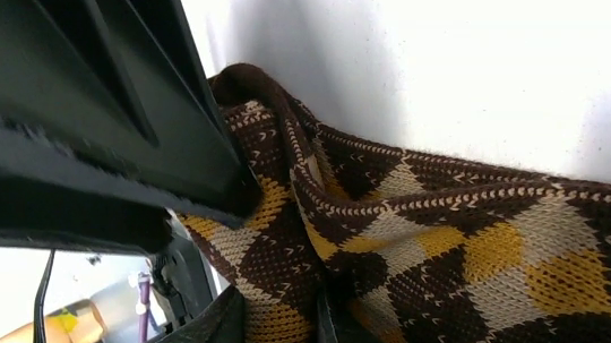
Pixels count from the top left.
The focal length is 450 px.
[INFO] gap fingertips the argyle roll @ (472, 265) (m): 0.070
